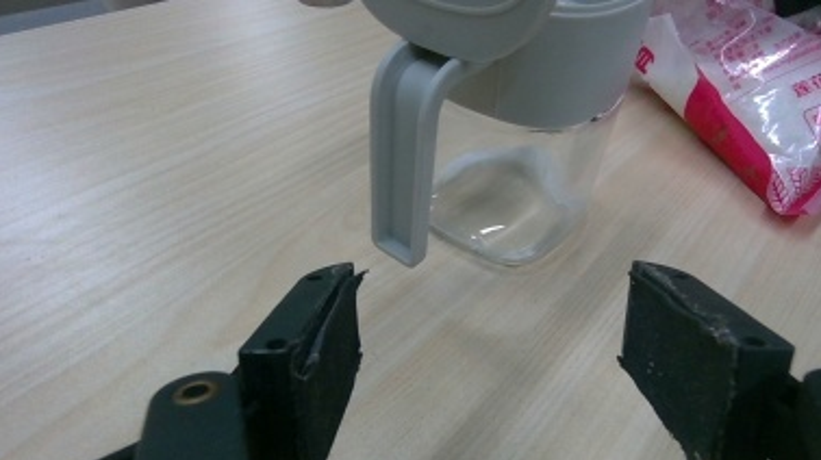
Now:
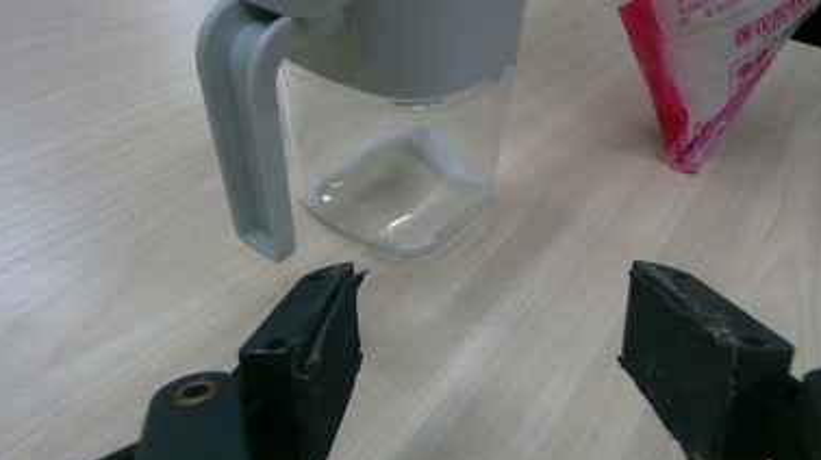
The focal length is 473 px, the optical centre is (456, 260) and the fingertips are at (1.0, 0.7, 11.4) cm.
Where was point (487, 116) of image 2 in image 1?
[593, 142]
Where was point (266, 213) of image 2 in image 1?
[408, 223]
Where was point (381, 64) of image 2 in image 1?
[517, 97]
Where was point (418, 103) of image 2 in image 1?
[539, 130]
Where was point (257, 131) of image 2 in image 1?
[418, 154]
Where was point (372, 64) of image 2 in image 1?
[510, 97]
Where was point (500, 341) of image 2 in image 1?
[603, 347]
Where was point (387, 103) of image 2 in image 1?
[513, 128]
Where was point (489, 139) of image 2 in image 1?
[590, 164]
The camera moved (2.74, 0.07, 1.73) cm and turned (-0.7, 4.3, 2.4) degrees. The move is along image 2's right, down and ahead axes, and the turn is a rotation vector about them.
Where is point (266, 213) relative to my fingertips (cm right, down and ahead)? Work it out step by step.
Match in image 1: (408, 223)
Lens distortion: small
Corrected for the turn = (408, 223) rotated by (0.7, -4.3, -2.4) degrees = (370, 220)
Parallax in x = 370 − 266 = 104 px
Pixels from centre = 370 − 456 = -86 px
Depth = (focal length × move right − pixels from centre × move ahead) / parallax = (473 × 2.74 − (-86) × 1.73) / 104 = (1296.02 − (-148.78)) / 104 = 1444.8 / 104 = 13.9 cm
Right of the camera = (x − centre x) × depth / focal length = (266 − 456) × 13.9 / 473 = -5.6 cm
Down from the camera = (y − centre y) × depth / focal length = (213 − 260) × 13.9 / 473 = -1.4 cm
Offset = (right, down, depth) − fingertips = (-5.6, -1.4, 13.9) − (1.0, 0.7, 11.4) = (-6.6, -2.1, 2.5) cm
Between the fingers? no
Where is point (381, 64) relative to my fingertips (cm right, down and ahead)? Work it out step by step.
Match in image 1: (517, 97)
Lens distortion: small
Corrected for the turn = (517, 97) rotated by (0.7, -4.3, -2.4) degrees = (474, 90)
Parallax in x = 474 − 381 = 93 px
Pixels from centre = 474 − 456 = 18 px
Depth = (focal length × move right − pixels from centre × move ahead) / parallax = (473 × 2.74 − 18 × 1.73) / 93 = (1296.02 − 31.14) / 93 = 1264.88 / 93 = 13.6 cm
Right of the camera = (x − centre x) × depth / focal length = (381 − 456) × 13.6 / 473 = -2.2 cm
Down from the camera = (y − centre y) × depth / focal length = (64 − 260) × 13.6 / 473 = -5.6 cm
Offset = (right, down, depth) − fingertips = (-2.2, -5.6, 13.6) − (1.0, 0.7, 11.4) = (-3.2, -6.3, 2.2) cm
Between the fingers? no
